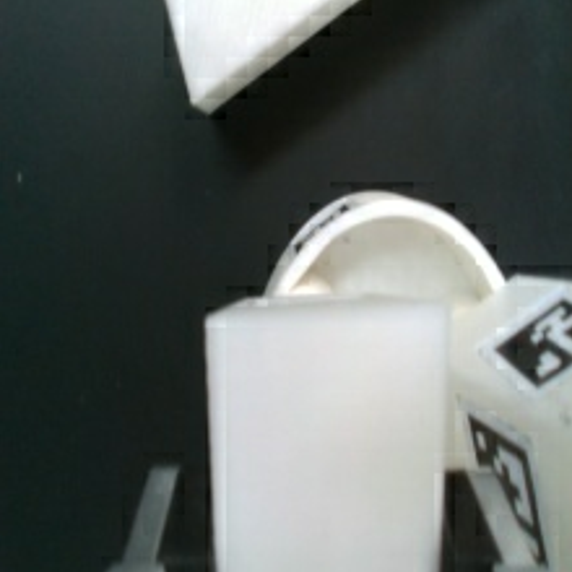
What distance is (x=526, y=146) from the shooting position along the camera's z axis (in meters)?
0.156

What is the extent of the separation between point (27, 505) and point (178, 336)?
7.2 cm

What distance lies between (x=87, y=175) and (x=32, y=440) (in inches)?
2.50

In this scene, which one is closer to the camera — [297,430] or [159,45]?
[297,430]

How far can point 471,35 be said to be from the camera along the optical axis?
0.152 metres

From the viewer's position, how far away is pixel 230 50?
0.397ft

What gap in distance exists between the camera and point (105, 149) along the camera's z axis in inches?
6.04

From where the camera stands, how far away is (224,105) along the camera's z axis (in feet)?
0.500

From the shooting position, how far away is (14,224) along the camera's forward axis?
0.155 m

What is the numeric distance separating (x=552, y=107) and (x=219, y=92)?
0.125 m

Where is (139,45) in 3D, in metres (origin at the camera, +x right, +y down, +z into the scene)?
(-0.053, -0.049, 0.150)

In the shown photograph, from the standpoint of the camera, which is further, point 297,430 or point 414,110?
point 414,110

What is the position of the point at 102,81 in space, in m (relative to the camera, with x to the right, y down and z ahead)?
(-0.067, -0.042, 0.151)

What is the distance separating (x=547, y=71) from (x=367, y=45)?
6.9 centimetres

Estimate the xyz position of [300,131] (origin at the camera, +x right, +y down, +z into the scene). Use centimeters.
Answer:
(0.5, -3.3, 15.4)

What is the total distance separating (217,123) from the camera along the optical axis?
6.03 inches

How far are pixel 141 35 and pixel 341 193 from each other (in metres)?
0.080

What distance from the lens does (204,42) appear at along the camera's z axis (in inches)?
4.75

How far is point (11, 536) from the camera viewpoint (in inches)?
6.58

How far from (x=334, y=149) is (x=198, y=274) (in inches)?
2.30
